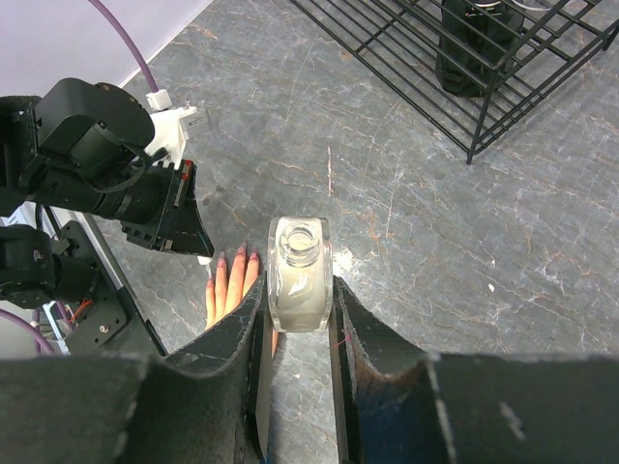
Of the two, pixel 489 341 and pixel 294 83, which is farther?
pixel 294 83

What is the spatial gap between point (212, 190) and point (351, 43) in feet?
0.924

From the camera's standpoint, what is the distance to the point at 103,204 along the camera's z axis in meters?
0.342

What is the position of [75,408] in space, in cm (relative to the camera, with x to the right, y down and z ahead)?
(-1.9, 1.4, 3.1)

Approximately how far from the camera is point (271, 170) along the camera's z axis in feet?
1.673

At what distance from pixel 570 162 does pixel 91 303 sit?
62.6 centimetres

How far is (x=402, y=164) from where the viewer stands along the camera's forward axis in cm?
45.9

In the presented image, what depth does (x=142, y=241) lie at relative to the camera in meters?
0.397

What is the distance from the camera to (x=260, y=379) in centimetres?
10.0

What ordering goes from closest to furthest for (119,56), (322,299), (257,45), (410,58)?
1. (322,299)
2. (410,58)
3. (257,45)
4. (119,56)

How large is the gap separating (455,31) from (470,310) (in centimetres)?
28.6

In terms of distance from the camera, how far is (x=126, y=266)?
0.542 meters

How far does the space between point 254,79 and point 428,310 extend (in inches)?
15.80

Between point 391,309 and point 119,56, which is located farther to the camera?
point 119,56

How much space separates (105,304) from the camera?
1.711 feet

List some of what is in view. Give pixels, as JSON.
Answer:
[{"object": "small clear bottle", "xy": [301, 275]}]

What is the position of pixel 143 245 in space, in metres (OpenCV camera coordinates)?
(-0.173, 0.013, 0.397)

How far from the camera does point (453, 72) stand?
42.2 centimetres
